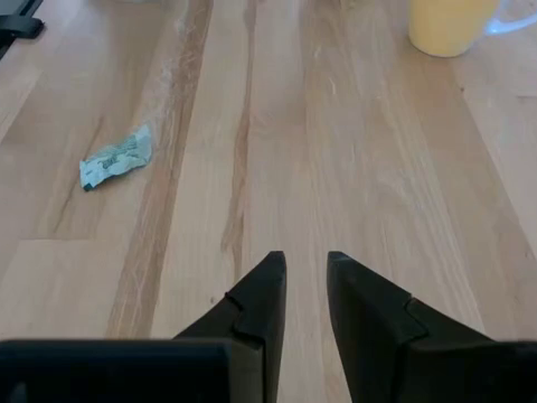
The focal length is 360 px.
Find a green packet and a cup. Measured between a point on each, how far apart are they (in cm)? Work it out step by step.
Green packet: pixel (124, 156), depth ≈ 25.4 cm
Cup: pixel (450, 22), depth ≈ 31.4 cm
Offset across the image ≈ 28.9 cm
Depth offset = 31.4 - 25.4 = 6.0 cm
Straight-line distance = √(offset across the image² + depth offset²) = √(28.9² + 6.0²) = 29.5 cm
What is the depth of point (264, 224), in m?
0.238
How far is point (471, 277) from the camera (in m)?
0.221
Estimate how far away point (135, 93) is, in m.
0.308
